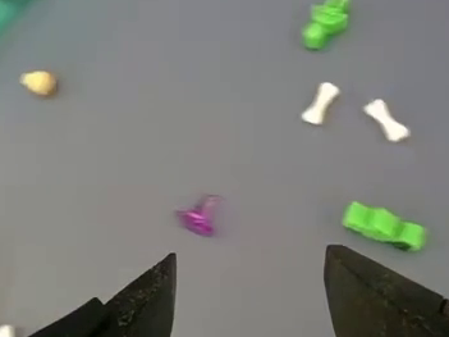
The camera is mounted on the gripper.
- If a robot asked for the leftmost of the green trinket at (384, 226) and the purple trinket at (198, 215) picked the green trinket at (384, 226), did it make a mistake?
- yes
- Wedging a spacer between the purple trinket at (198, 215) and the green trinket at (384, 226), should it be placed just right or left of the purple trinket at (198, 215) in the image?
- right
